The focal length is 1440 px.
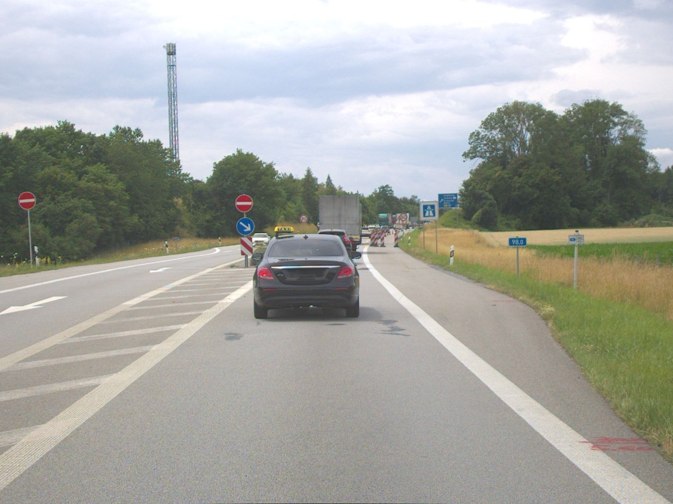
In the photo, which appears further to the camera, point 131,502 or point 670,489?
point 670,489

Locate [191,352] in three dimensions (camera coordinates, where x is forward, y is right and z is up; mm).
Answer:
(17690, -1786, -1232)

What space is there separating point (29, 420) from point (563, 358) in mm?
7687

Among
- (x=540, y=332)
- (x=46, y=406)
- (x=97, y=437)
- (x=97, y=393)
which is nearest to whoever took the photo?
(x=97, y=437)

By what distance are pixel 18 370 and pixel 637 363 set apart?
6575mm

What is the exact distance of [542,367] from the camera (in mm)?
15943

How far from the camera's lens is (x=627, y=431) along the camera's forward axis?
429 inches

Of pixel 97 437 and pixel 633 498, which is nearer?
pixel 633 498

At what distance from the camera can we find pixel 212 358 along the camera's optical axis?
17.0 meters

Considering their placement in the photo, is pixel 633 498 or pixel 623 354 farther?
pixel 623 354

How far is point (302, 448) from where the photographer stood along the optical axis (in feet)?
32.5

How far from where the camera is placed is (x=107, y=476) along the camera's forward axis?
8667 mm

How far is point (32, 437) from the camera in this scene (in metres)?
10.5

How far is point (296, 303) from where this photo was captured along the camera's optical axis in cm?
2339

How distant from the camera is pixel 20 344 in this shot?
19099mm

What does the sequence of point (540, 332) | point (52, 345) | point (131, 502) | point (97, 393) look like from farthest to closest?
point (540, 332)
point (52, 345)
point (97, 393)
point (131, 502)

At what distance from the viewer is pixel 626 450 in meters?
9.97

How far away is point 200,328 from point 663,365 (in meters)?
9.20

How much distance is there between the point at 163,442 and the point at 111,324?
42.4 feet

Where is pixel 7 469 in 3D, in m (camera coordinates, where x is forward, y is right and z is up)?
(9.02, -2.06, -1.36)

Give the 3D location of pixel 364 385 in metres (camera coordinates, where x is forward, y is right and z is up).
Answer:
(14.07, 0.27, -1.29)

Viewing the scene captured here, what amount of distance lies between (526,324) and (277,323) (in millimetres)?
3971

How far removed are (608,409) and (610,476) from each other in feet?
11.0
